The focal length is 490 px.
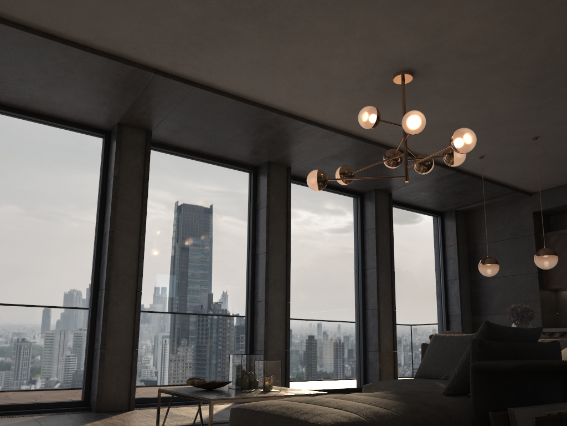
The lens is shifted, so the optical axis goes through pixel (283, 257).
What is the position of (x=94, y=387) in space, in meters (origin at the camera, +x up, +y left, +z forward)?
(-1.29, 1.88, 4.87)

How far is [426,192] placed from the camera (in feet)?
24.6

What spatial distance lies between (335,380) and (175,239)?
9.68 ft

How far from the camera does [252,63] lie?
13.9 feet

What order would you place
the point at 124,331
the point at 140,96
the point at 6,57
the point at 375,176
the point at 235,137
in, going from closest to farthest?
the point at 6,57, the point at 140,96, the point at 124,331, the point at 235,137, the point at 375,176

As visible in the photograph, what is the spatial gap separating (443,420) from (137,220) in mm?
3976

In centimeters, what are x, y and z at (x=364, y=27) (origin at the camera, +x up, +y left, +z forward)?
(177, -62, 376)

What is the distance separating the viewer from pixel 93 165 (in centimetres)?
537

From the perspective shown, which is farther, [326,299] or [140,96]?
[326,299]

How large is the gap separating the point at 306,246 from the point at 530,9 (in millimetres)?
3986

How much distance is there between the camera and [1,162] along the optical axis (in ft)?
16.0

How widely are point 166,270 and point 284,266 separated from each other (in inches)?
58.8

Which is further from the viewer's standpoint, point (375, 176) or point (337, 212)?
point (337, 212)

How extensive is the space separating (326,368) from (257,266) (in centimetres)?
177

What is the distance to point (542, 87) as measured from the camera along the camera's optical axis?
458 centimetres

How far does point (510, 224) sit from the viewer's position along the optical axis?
790cm

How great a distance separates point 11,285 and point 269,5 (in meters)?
3.51

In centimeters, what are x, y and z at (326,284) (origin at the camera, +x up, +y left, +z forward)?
(-38, -61, 698)

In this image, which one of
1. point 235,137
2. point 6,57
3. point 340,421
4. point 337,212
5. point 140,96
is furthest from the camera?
point 337,212

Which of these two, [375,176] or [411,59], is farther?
[375,176]

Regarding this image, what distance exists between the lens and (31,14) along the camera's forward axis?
12.0ft

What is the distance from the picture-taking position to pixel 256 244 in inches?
250

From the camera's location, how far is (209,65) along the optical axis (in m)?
4.29
